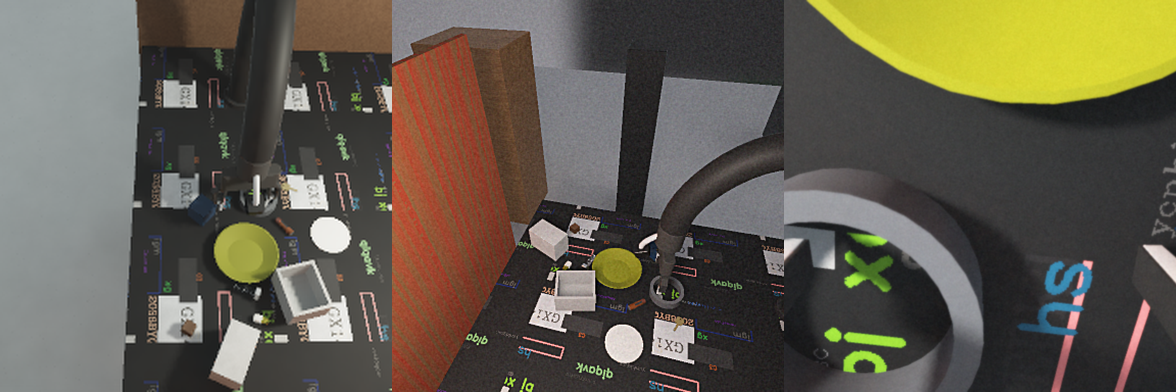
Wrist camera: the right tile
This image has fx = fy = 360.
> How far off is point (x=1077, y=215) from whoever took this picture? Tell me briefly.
Depth: 12.4 cm.
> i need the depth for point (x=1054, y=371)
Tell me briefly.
Depth: 14.5 cm.
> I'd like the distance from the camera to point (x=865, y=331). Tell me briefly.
Close to 13.9 cm.
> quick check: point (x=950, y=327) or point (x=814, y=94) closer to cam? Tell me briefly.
Looks like point (x=814, y=94).
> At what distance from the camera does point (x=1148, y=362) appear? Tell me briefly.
Close to 14.4 cm.
